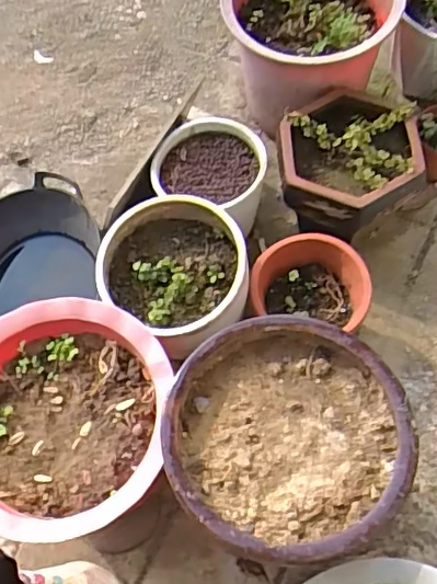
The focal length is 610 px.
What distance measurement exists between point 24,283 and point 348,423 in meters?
0.798

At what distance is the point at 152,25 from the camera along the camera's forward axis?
1.735 meters

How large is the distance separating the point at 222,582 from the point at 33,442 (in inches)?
16.55

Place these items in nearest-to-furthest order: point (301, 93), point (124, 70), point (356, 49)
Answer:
point (356, 49)
point (301, 93)
point (124, 70)

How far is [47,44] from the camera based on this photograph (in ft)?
5.523

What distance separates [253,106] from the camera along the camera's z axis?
147.2cm

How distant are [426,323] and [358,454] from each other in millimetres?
536

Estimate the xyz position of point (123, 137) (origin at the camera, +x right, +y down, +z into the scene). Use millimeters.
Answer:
(-234, -377, 1522)

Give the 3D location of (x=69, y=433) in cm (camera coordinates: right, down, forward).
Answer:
(-23.0, 21.8, 93.1)

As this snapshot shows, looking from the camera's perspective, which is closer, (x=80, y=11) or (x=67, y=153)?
(x=67, y=153)

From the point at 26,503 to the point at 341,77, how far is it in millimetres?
1018

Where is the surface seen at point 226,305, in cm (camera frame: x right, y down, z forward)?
(1.2, 2.2, 97.8)

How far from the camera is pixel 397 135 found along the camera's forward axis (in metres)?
1.222

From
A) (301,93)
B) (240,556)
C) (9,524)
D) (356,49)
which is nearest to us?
(9,524)

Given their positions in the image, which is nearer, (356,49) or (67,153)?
(356,49)

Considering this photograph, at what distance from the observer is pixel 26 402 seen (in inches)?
37.50

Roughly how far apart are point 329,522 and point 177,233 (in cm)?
58.0

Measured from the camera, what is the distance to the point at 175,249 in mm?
1109

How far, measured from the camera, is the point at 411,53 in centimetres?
147.3

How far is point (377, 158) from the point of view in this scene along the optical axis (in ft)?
3.930

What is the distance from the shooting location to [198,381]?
844mm

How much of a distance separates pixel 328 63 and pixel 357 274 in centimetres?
45.5
